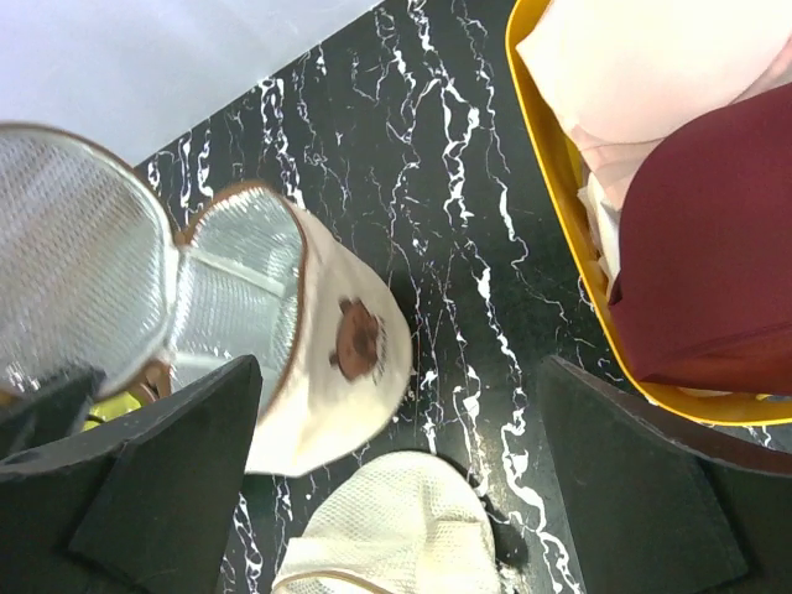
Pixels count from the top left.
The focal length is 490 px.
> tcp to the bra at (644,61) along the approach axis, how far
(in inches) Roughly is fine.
8 inches
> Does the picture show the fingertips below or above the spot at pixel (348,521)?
above
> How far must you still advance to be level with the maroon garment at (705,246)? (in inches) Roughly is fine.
3 inches
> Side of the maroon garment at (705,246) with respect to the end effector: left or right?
right
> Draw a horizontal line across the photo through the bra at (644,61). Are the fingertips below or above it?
below
